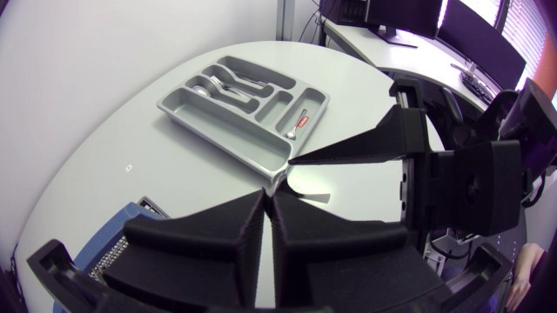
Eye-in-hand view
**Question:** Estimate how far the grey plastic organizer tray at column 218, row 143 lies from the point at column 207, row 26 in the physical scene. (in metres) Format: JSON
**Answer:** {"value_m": 0.600}

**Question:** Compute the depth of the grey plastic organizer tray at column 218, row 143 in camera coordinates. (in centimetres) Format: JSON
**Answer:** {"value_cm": 37.1}

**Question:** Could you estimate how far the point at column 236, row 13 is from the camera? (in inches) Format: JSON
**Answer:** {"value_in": 30.3}

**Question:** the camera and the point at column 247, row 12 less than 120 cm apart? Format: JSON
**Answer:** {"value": true}

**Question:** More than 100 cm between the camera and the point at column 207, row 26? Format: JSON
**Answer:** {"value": false}

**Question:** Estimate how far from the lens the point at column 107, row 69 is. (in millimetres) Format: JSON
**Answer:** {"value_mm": 425}

